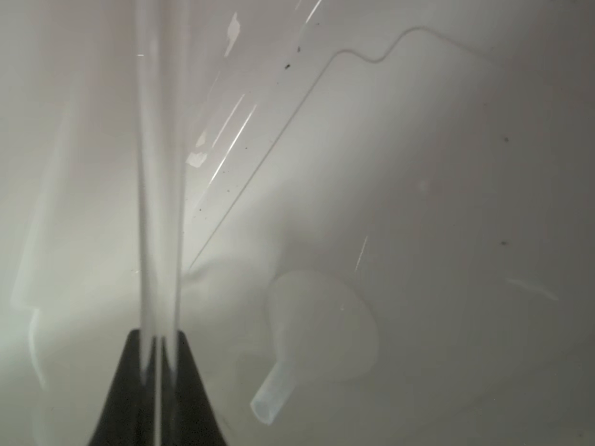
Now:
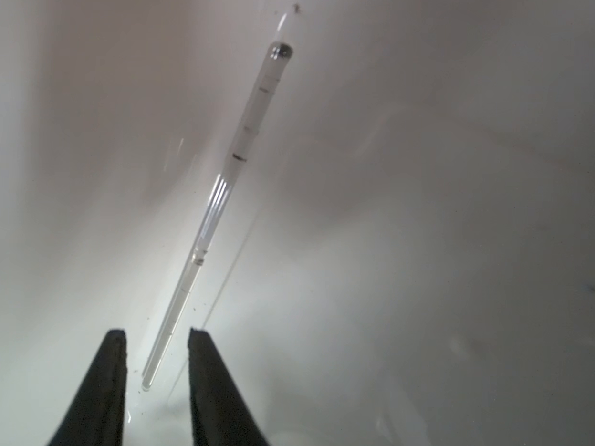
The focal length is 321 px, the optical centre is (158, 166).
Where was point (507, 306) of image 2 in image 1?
[455, 153]
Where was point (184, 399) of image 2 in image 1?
[207, 262]
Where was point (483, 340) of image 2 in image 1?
[438, 177]
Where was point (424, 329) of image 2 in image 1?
[403, 175]
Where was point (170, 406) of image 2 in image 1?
[190, 274]
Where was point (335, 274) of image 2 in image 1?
[349, 146]
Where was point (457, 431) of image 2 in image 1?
[412, 240]
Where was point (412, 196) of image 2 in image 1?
[410, 87]
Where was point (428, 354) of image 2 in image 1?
[402, 192]
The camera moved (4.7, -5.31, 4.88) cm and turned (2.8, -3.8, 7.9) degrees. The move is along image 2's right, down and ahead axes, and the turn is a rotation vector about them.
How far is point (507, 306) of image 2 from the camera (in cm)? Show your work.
Same point in image 1: (455, 153)
Lens distortion: small, but non-square pixels can throw off triangulation
Estimated depth ~ 8.6 cm
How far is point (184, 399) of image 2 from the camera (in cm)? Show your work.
Same point in image 1: (207, 262)
Lens distortion: small, but non-square pixels can throw off triangulation
Estimated depth ~ 18.7 cm
